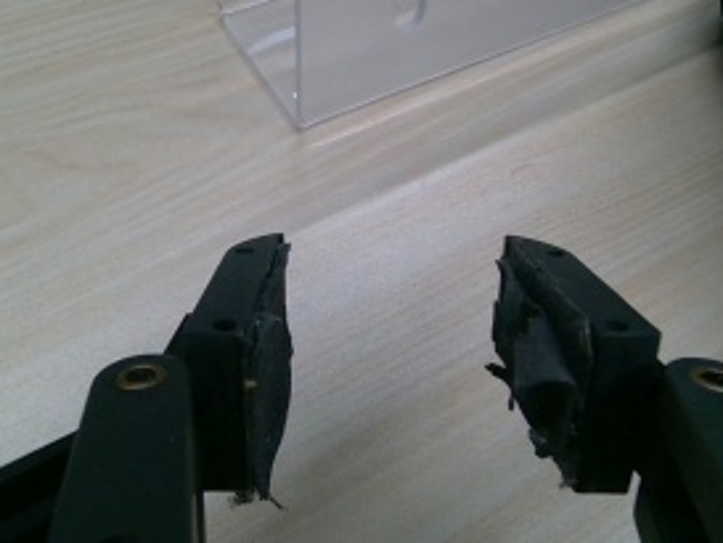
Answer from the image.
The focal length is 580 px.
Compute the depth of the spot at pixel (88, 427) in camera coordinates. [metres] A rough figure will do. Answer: Somewhere near 0.06 metres.
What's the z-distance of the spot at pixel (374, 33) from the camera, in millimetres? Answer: Maybe 166 millimetres.
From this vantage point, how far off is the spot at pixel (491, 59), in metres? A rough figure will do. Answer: 0.21 metres.
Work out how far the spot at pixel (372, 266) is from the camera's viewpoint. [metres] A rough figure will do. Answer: Roughly 0.16 metres.
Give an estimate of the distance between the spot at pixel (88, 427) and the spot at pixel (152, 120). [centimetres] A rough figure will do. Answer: ~15 centimetres
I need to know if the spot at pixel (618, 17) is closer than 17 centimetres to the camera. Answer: No
